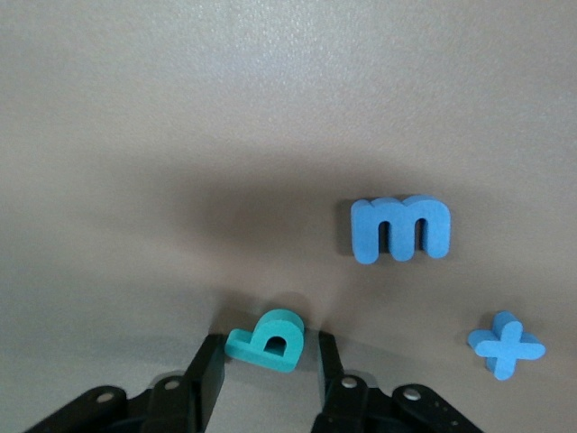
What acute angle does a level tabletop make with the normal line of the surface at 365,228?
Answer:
89°
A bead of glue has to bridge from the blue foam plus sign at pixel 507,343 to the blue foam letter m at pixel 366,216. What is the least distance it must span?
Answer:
42 millimeters
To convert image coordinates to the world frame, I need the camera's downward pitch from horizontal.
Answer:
73°
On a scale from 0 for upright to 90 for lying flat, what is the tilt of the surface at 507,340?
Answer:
87°
